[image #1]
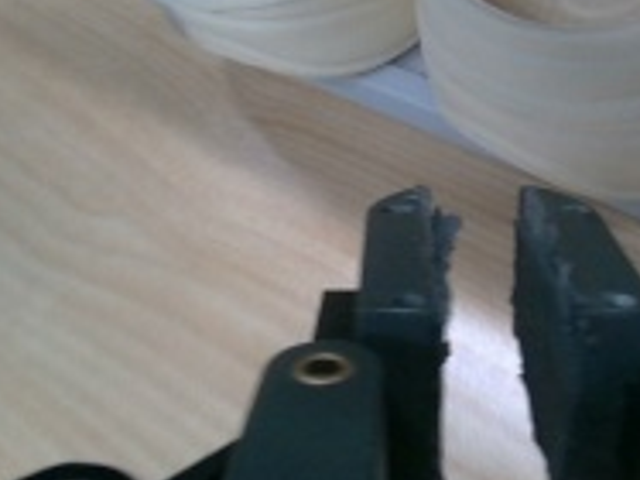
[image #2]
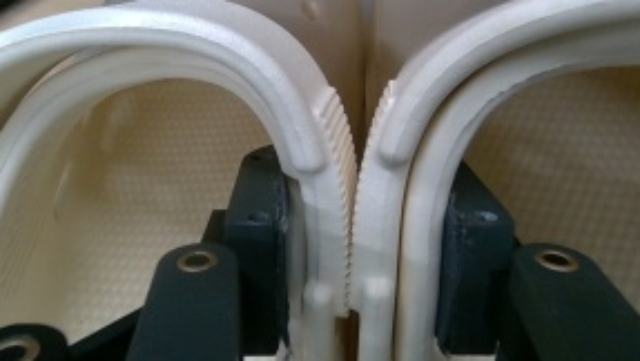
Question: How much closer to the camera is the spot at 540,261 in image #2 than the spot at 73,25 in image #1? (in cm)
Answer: 20.7

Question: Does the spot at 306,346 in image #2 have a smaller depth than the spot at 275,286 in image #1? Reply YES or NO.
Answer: YES

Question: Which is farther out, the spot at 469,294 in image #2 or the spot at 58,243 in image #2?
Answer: spot at 58,243 in image #2

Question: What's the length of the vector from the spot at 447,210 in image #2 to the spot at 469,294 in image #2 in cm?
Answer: 1.4

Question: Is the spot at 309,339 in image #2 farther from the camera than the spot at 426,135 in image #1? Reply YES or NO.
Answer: NO

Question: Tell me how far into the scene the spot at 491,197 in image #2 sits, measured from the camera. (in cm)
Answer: 7.9

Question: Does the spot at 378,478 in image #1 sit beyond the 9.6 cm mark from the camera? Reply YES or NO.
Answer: NO

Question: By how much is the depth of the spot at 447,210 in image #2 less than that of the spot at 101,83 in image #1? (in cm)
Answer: 18.0

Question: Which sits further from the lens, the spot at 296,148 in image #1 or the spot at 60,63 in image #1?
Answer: spot at 60,63 in image #1

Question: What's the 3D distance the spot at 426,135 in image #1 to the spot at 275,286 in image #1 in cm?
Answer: 5.9

